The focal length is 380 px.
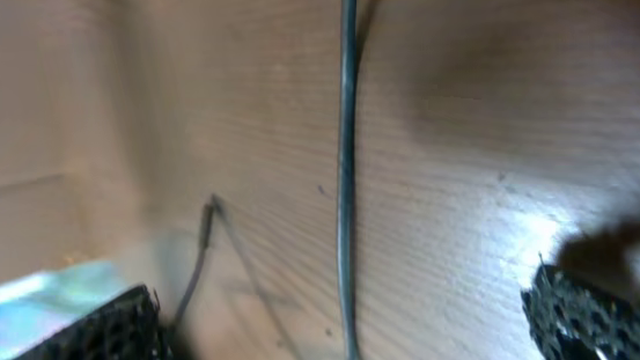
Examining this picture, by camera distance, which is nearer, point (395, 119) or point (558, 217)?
point (558, 217)

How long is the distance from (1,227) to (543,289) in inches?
37.40

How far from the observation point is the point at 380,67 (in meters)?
0.121

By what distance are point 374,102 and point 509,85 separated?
46mm

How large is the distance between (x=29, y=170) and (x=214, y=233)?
26.86 inches

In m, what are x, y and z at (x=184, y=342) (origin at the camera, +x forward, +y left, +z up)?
(0.496, 0.175, -0.210)

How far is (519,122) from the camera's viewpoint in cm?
9.1

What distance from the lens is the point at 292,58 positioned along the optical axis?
0.157 metres

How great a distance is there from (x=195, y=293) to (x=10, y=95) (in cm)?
62.0

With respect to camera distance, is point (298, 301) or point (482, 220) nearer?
point (482, 220)

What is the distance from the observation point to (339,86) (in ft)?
0.454

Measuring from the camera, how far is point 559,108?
8.3 cm

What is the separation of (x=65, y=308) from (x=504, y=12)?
1015 millimetres

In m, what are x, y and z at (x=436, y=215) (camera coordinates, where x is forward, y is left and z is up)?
(0.119, -0.037, -0.011)

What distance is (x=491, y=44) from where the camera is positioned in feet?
0.298

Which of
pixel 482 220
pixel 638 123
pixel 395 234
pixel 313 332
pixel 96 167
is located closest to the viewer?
pixel 638 123

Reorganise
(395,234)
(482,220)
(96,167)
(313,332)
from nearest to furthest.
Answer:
(482,220) < (395,234) < (313,332) < (96,167)

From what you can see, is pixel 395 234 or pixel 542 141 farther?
pixel 395 234

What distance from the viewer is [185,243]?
1.218 feet

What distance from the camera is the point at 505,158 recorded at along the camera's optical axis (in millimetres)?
96

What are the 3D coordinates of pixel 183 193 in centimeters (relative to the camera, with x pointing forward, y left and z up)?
(33.5, 12.0, -1.2)

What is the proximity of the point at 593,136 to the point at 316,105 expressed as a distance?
0.319 feet

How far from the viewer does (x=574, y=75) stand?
3.09 inches
